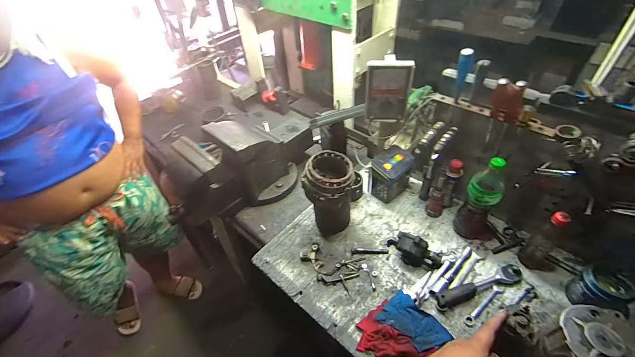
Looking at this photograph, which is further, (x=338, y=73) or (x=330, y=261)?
(x=338, y=73)

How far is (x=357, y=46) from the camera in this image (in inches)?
46.72

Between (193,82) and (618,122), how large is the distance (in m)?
1.675

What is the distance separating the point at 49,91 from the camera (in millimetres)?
866

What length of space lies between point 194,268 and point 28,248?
86.2 centimetres

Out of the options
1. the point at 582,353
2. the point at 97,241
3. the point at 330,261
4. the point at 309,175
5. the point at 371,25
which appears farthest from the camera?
the point at 371,25

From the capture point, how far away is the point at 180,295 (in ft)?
5.614

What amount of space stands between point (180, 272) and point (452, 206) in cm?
155.3

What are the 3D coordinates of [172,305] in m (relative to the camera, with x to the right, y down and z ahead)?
(-0.833, 0.728, 1.691)

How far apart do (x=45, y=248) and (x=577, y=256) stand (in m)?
1.616

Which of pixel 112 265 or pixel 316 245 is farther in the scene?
pixel 112 265

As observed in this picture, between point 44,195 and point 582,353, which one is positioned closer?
point 582,353

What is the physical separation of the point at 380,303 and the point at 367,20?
1284 mm

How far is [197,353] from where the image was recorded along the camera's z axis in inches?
61.33

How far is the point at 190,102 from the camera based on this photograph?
1.628 metres

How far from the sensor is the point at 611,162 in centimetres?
60.6

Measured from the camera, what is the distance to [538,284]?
29.54 inches

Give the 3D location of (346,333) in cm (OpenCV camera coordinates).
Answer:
(7.0, 37.1, 70.3)

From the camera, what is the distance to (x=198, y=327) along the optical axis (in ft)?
5.340

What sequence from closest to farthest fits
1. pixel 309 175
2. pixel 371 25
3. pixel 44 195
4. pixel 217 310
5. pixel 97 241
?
pixel 309 175 → pixel 44 195 → pixel 97 241 → pixel 371 25 → pixel 217 310

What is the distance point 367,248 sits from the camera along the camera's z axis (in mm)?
865

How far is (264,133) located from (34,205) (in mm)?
764

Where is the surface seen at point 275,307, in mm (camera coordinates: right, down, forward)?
(-204, 631, 1436)
